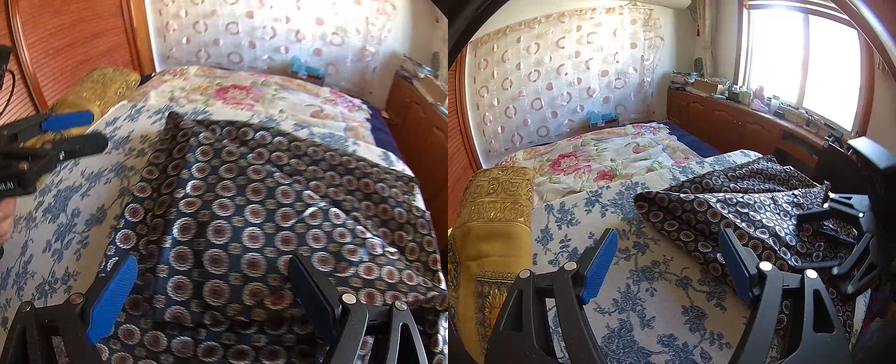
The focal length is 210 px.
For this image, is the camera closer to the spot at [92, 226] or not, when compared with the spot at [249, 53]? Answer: Yes
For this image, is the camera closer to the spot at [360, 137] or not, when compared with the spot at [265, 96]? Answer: Yes
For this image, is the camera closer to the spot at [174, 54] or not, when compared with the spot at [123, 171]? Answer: No
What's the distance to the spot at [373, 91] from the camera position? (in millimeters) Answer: The range from the camera to the spot at [373, 91] is 1527mm.
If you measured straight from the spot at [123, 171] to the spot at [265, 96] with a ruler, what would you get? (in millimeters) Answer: Between the spot at [123, 171] and the spot at [265, 96], the distance is 959mm.
